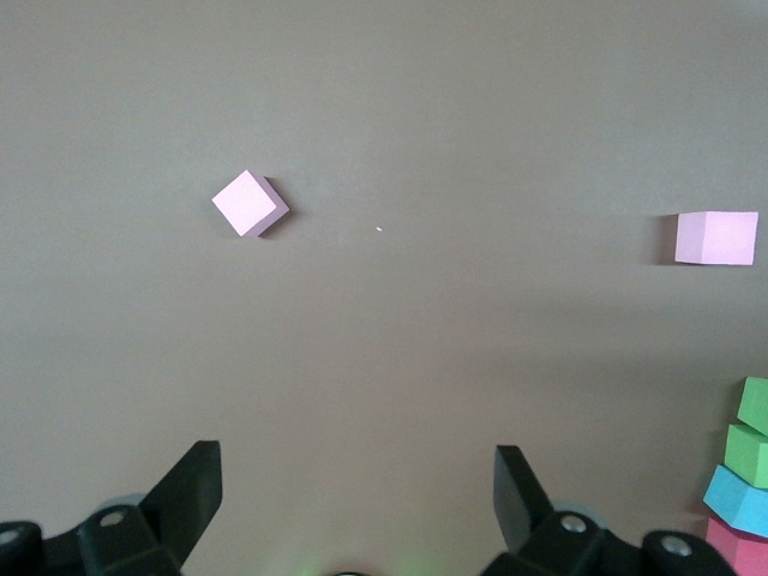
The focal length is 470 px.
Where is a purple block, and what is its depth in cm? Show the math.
Position in the image: (249, 203)
Endpoints: (232, 182), (268, 227)
Apparent size = √((268 − 232)² + (227 − 182)²) = 58 px
Actual size ≈ 7.2 cm
Distance from the camera = focal length × actual size / apparent size = 470 × 7.2 / 58 = 58.3 cm
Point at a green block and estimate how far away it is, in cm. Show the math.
Position in the image: (748, 444)
Endpoints: (746, 425), (746, 481)
Apparent size = 481 − 425 = 56 px
Actual size ≈ 7.2 cm
Distance from the camera = focal length × actual size / apparent size = 470 × 7.2 / 56 = 60.4 cm
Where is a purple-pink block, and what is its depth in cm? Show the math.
Position in the image: (711, 237)
Endpoints: (715, 263), (717, 212)
Apparent size = √((717 − 715)² + (263 − 212)²) = 51 px
Actual size ≈ 6.1 cm
Distance from the camera = focal length × actual size / apparent size = 470 × 6.1 / 51 = 56.2 cm
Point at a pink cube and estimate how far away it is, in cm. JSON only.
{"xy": [745, 551], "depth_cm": 61.1}
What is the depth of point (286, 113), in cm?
62.6
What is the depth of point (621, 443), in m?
0.66
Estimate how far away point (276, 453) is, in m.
0.69
